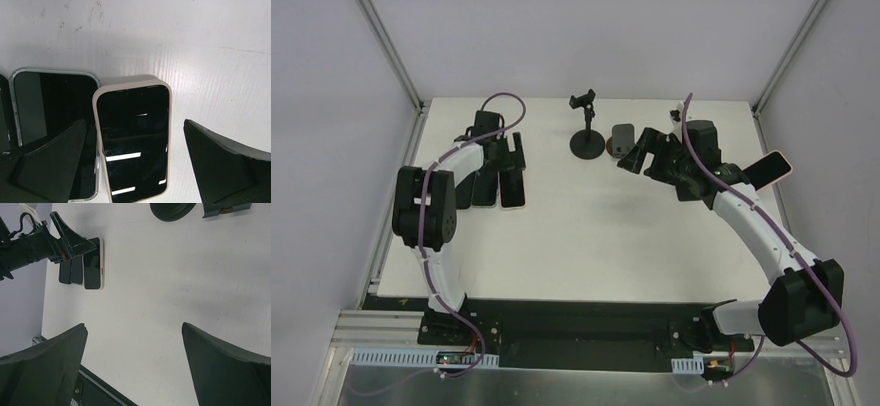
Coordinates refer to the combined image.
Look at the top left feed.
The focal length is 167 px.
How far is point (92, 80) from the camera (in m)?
0.151
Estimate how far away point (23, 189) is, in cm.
6.9
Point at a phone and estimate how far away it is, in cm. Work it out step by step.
Position in the image: (132, 139)
Opposite edges: (103, 149), (167, 140)
Apparent size = sqrt((167 - 103)^2 + (149 - 140)^2) = 65 px
Physical size ≈ 7.0 cm
Depth = focal length * physical size / apparent size = 167 * 7.0 / 65 = 18.0 cm
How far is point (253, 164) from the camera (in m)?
0.061
